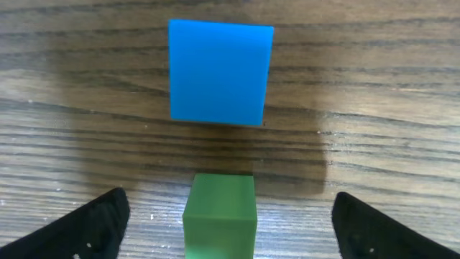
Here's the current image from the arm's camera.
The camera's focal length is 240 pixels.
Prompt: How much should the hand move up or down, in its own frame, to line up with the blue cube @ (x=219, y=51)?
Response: up 6.3cm

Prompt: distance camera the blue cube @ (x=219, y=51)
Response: 6.3cm

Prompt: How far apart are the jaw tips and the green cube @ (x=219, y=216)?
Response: 1.8cm

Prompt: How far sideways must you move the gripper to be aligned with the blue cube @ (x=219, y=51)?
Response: left 0.3cm

